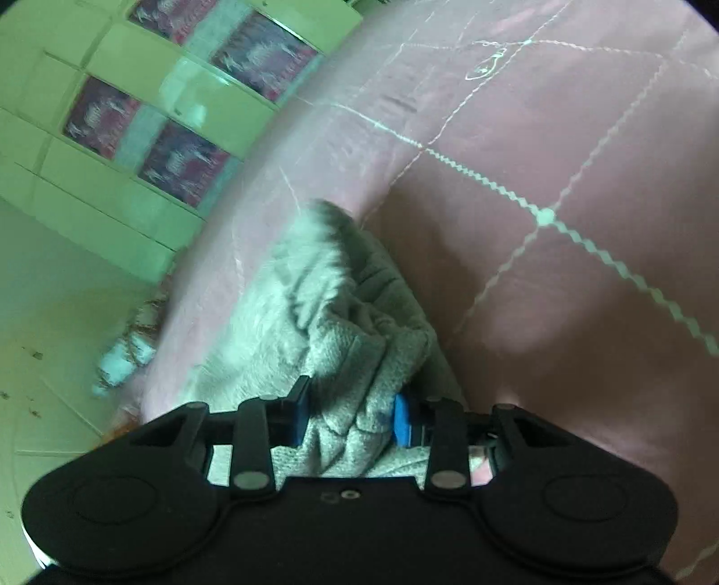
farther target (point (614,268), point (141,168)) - point (141,168)
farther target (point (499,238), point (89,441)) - point (89,441)
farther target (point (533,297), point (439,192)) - point (439,192)
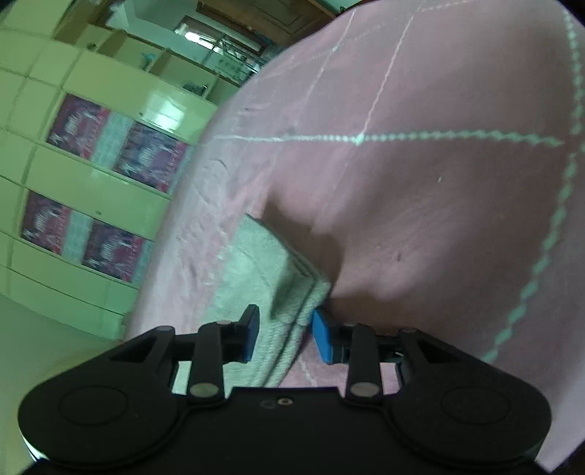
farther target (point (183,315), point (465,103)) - point (183,315)
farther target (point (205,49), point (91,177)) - point (205,49)
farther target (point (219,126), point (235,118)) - point (219,126)
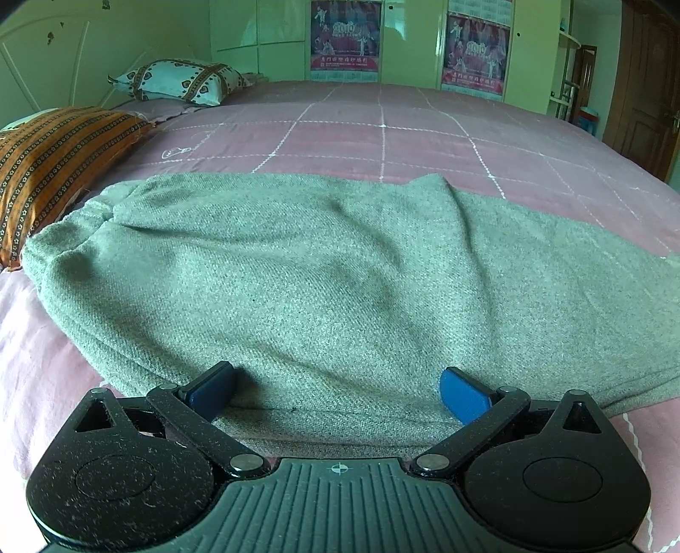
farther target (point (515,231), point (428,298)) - point (515,231)
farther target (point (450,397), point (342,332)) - point (342,332)
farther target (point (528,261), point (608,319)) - point (528,261)
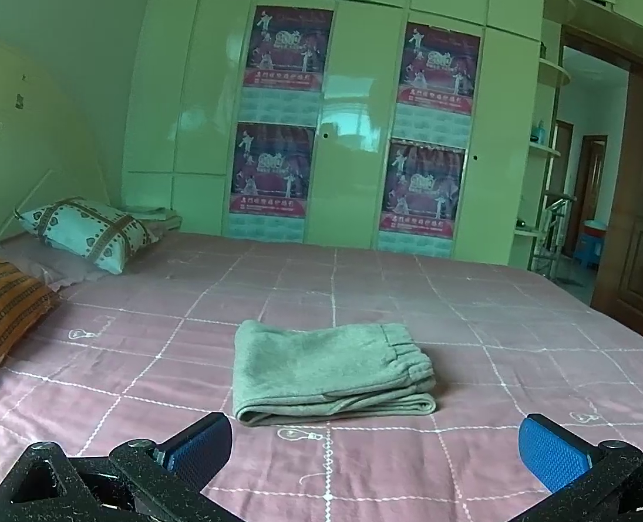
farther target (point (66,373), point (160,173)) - point (160,173)
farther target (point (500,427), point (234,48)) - point (234,48)
